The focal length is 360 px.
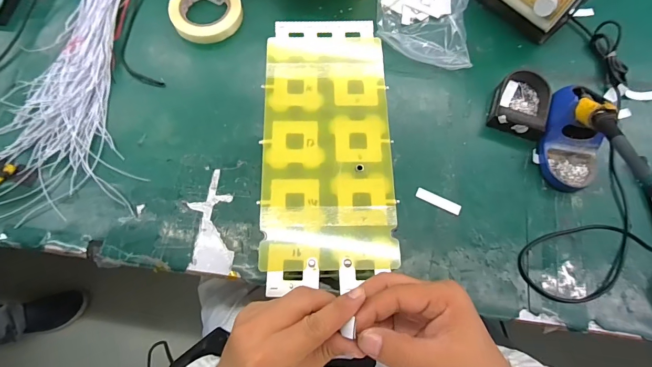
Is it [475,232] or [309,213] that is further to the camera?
[475,232]

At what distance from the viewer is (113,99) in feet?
1.831

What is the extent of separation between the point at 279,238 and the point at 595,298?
429mm

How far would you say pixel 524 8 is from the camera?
22.22 inches

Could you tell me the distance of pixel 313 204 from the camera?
371mm

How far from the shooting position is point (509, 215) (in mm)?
514

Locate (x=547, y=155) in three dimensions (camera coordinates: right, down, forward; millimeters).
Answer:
(328, -41, 536)

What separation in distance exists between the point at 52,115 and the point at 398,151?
0.514 metres

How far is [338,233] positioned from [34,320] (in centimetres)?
109.4

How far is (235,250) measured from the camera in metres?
0.490

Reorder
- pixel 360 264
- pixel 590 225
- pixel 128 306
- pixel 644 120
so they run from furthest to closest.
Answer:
pixel 128 306 > pixel 644 120 > pixel 590 225 > pixel 360 264

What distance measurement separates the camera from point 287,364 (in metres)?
0.240

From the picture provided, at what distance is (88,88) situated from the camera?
549mm

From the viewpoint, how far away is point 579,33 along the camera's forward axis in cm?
61.5

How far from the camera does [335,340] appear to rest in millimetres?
259

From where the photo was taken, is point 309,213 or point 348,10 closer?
point 309,213

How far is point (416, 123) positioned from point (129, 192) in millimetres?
432

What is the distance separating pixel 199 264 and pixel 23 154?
0.312 meters

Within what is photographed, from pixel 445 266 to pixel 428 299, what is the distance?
0.246m

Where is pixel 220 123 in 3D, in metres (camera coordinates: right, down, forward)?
(-0.160, -0.090, 0.549)

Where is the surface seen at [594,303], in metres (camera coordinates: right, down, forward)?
(0.352, 0.157, 0.475)

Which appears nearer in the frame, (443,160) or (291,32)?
(291,32)

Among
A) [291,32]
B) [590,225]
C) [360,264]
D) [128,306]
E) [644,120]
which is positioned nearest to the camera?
[360,264]
